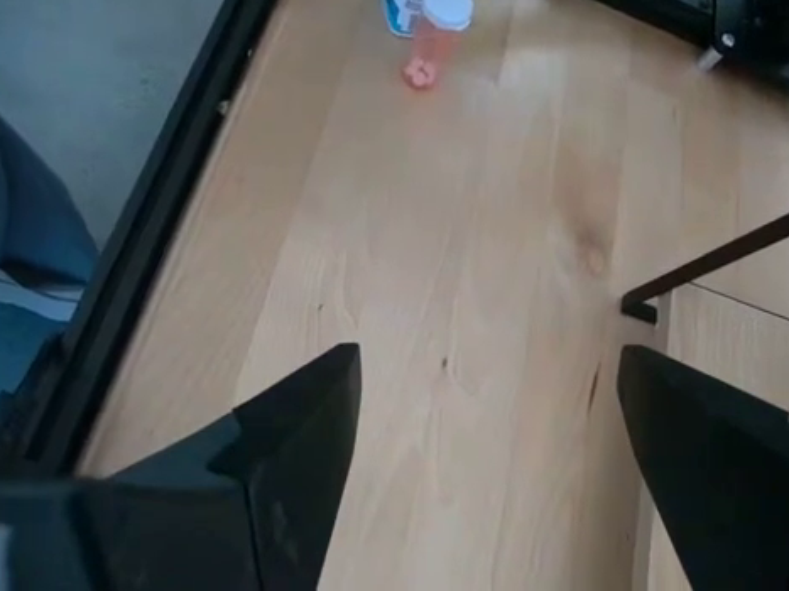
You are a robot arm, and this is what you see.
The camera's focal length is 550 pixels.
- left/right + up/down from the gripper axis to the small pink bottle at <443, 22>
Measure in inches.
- 0.3 in left; 3.3 in up
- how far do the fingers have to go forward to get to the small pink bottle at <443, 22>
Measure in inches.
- about 8.6 in
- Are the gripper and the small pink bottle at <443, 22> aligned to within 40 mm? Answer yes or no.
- no
